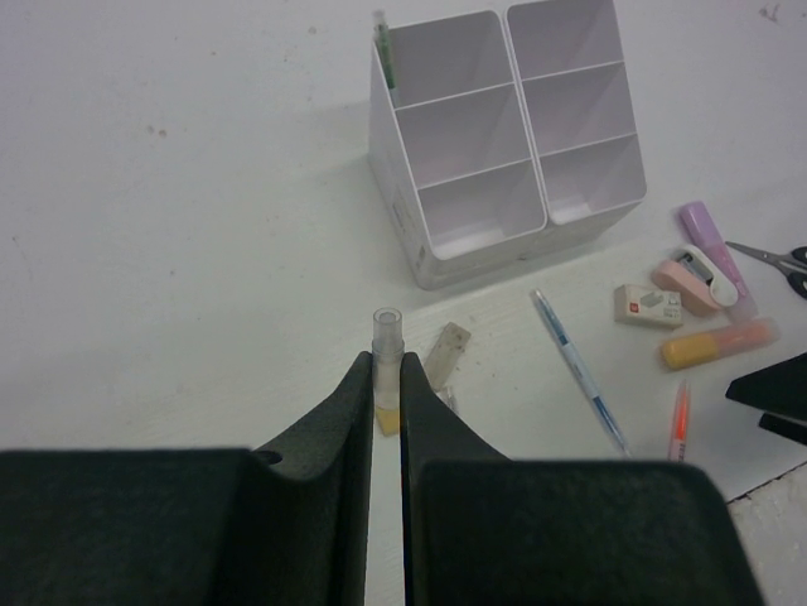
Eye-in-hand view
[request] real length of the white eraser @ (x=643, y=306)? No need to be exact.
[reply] Around 2 in
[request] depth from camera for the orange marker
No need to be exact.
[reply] Around 16 in
